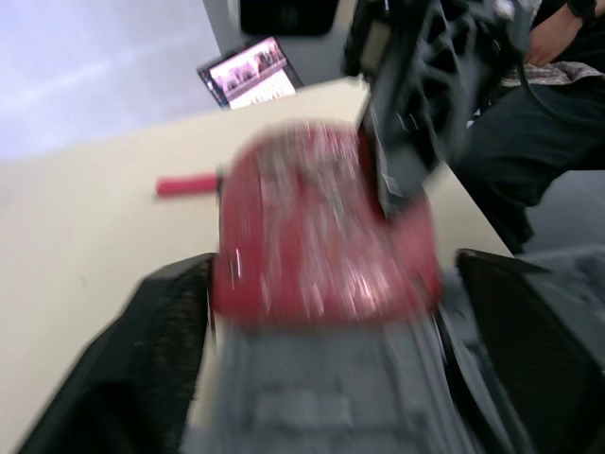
1. depth from camera for the spot at pixel (352, 269)
In cm, please. Just the number.
9.1
2. depth from camera for the spot at pixel (274, 403)
In cm, please. Just the number.
19.7
3. depth from camera for the spot at pixel (414, 55)
In cm, please. Just the number.
10.9
4. depth from camera for the spot at pixel (300, 216)
In cm, please. Just the number.
9.9
5. depth from camera for the spot at pixel (398, 285)
In cm, please. Just the number.
9.1
